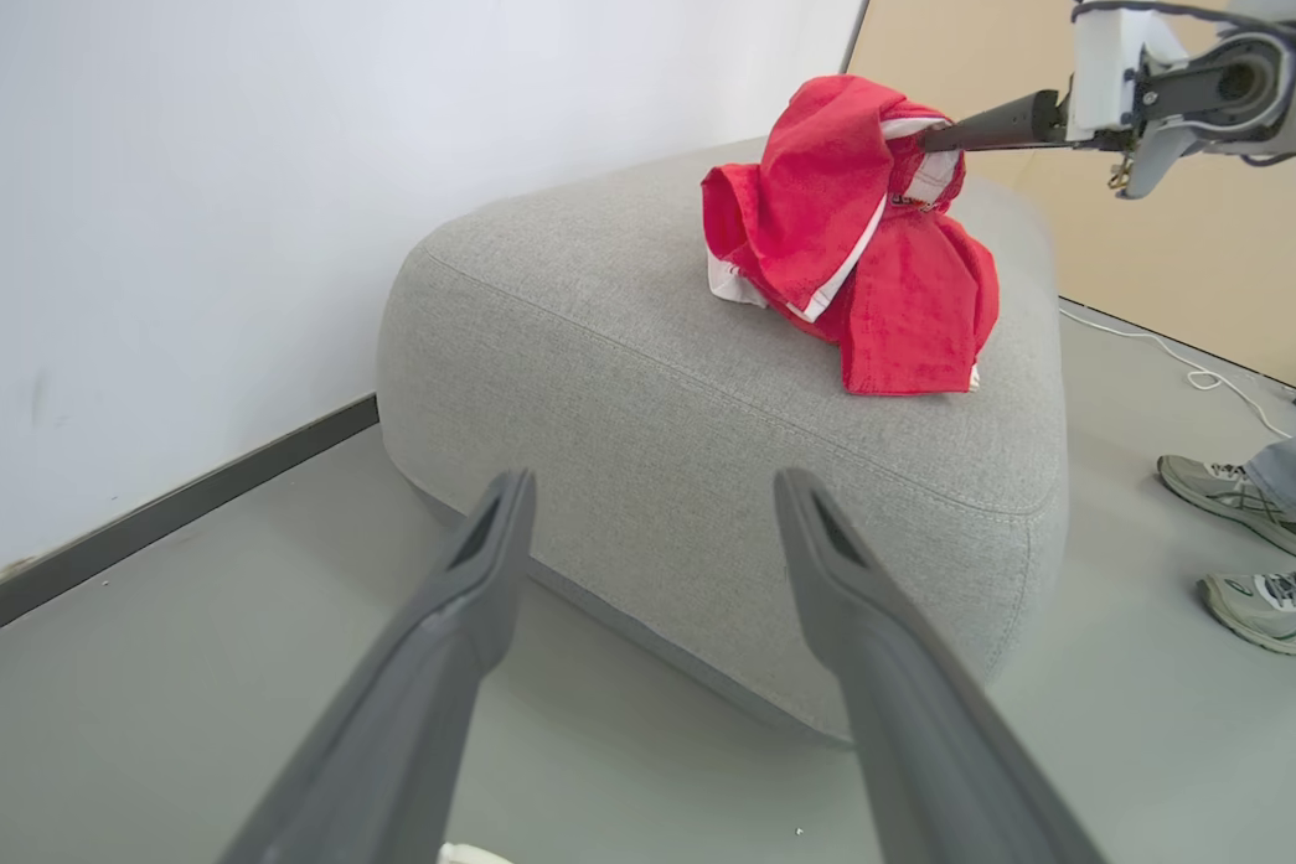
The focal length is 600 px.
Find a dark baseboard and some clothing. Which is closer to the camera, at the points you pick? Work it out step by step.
Dark baseboard: at (251, 471), depth ≈ 68.1 cm
Clothing: at (835, 239), depth ≈ 38.3 cm
Depths: 38.3 < 68.1
Answer: clothing
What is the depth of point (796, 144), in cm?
38.6
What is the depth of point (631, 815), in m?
0.509
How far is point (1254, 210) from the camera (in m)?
1.597
